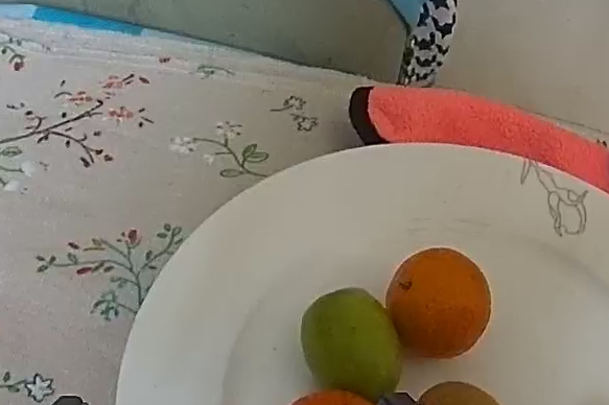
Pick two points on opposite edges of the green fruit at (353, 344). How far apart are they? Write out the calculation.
Physical span ≈ 2.9 cm
Edge pixels: (302, 344), (399, 344)
Apparent span = 399 - 302 = 97 px
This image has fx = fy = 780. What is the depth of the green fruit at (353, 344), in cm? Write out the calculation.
Depth = focal length * physical span / apparent span = 780 * 2.9 / 97 = 23.3 cm
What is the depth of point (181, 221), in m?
0.29
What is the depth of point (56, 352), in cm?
24.9
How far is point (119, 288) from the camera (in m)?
0.27
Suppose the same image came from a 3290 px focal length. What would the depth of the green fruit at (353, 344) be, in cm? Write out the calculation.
Depth = focal length * physical span / apparent span = 3290 * 2.9 / 97 = 98.4 cm
